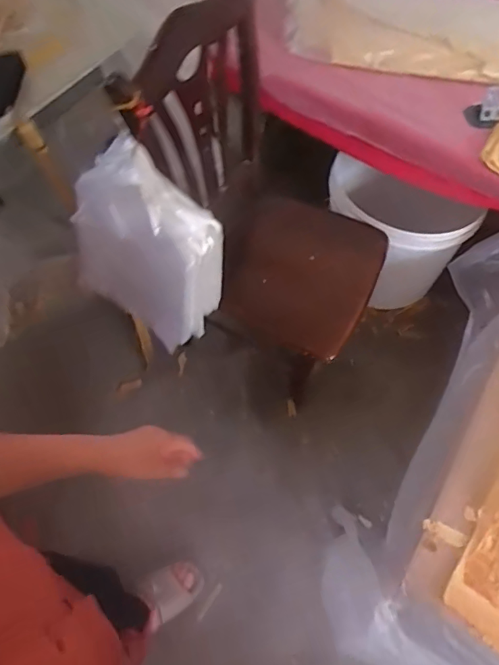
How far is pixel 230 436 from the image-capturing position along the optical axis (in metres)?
1.55

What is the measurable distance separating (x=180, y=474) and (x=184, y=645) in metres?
0.90

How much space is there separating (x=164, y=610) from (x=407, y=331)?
3.659ft

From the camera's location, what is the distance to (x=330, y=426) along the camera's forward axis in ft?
5.01

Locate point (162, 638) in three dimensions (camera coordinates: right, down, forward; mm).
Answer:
(-232, 817, 1296)

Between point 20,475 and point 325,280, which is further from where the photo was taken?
point 325,280

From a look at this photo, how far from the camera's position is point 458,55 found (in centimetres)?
130.3

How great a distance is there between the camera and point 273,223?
1.29 meters

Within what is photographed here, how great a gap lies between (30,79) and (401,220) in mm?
1001

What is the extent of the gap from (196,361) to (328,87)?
87.9 cm

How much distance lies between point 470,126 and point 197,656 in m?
1.53

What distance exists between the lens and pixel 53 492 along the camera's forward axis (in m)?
1.46

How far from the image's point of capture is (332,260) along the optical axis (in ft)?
4.19

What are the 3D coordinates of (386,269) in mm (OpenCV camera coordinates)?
(407, -186, 1440)

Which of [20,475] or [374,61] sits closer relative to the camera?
[20,475]

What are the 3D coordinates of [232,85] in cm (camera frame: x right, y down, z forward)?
(-4.2, -59.6, 117.3)

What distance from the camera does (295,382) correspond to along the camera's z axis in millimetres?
1520

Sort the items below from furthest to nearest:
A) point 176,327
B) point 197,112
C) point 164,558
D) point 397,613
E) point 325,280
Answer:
point 164,558 > point 325,280 > point 176,327 > point 197,112 > point 397,613

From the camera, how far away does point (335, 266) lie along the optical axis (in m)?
1.27

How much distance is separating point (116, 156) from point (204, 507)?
106.2 cm

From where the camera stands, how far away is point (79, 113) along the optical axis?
1.47 meters

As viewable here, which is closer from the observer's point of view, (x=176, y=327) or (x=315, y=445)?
(x=176, y=327)

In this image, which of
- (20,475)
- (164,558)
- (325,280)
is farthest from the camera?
(164,558)
